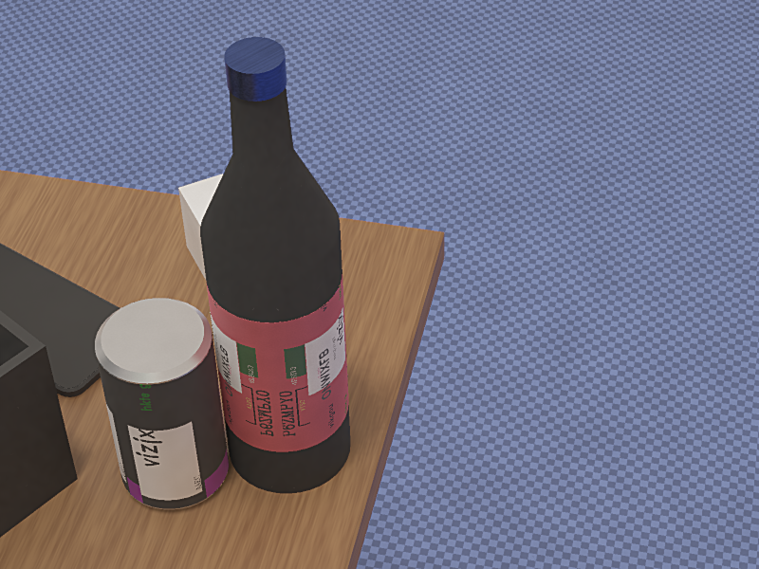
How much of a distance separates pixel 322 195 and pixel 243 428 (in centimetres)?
16.5

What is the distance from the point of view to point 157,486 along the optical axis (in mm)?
957

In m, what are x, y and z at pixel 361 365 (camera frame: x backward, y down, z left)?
(-1.057, 0.053, 0.011)

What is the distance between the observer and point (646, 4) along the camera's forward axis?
2.62 meters

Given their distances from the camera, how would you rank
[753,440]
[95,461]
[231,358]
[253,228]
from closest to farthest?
[253,228]
[231,358]
[95,461]
[753,440]

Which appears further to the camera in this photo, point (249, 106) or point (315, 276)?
point (315, 276)

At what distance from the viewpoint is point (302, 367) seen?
90.8cm

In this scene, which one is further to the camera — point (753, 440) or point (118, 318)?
point (753, 440)

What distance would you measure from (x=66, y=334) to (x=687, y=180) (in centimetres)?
141.6

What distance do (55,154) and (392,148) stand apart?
495 mm

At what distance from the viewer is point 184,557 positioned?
0.95m

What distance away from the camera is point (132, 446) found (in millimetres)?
936

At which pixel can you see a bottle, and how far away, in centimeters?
[275, 290], 86.1 centimeters

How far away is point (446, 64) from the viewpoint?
2.52 meters

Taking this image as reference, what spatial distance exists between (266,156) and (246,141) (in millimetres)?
13

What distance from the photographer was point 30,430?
937 millimetres

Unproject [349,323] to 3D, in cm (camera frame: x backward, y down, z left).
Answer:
(-108.4, 2.6, 2.0)

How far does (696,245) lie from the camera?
2.22 metres
